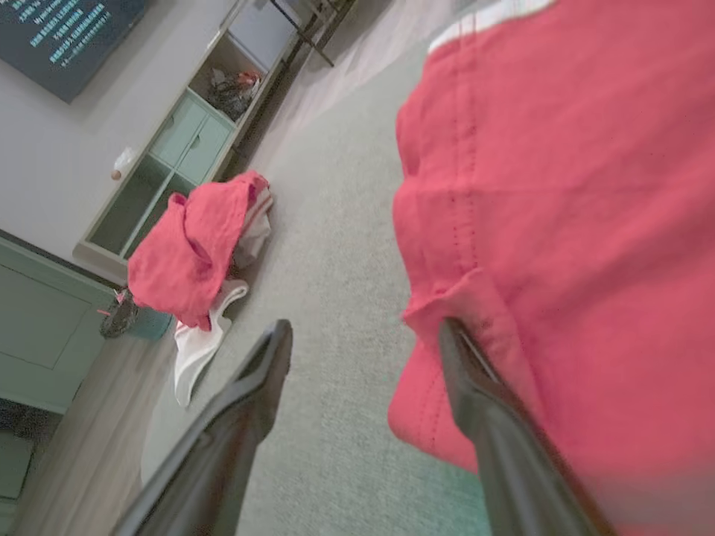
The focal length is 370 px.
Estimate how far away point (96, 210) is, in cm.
184.8
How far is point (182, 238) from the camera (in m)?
0.31
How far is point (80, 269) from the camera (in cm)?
184.9
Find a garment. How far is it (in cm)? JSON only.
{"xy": [191, 367], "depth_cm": 31.0}
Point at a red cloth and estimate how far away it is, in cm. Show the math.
Pixel: (177, 265)
Endpoints: (162, 311), (215, 182)
Span in pixels = √((215 - 162)² + (311 - 182)²) = 139 px
Real span ≈ 12.4 cm
Distance = focal length × real span / span in pixels = 370 × 12.4 / 139 = 33.0 cm
